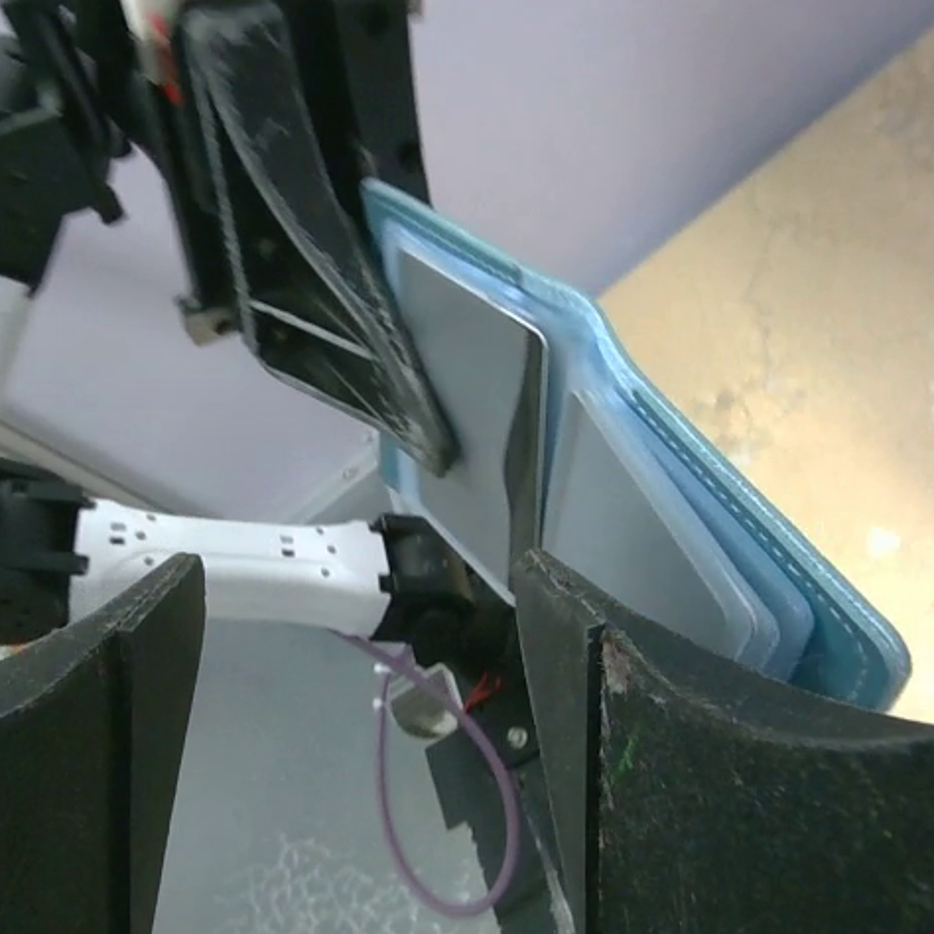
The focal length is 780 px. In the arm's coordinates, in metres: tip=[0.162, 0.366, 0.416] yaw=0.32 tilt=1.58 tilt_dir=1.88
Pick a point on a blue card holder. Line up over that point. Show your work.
Blue card holder: pixel (856, 661)
Where the gripper would land: (889, 900)
Gap right in the picture ≈ 0.071 m, ignoring height (the point only appears left of the landing spot because of the viewpoint)
Gap up in the picture ≈ -0.035 m, ignoring height (the point only appears above the landing spot because of the viewpoint)
Picture right, in the arm's axes = (cos(yaw), sin(yaw)) = (cos(0.32), sin(0.32)) = (0.949, 0.315)
Picture up, in the arm's axes = (-sin(yaw), cos(yaw)) = (-0.315, 0.949)
Move = gap right × picture right + gap up × picture up = 0.071 × (0.949, 0.315) + (-0.035) × (-0.315, 0.949) = (0.078, -0.011) m
Goal = tip + move = (0.162, 0.366) + (0.078, -0.011) = (0.240, 0.355) m
Length of the move = √(0.078² + (-0.011)²) = 0.079 m
Lined up to begin with (within 0.02 m)? 0.079 ≥ 0.02, so no
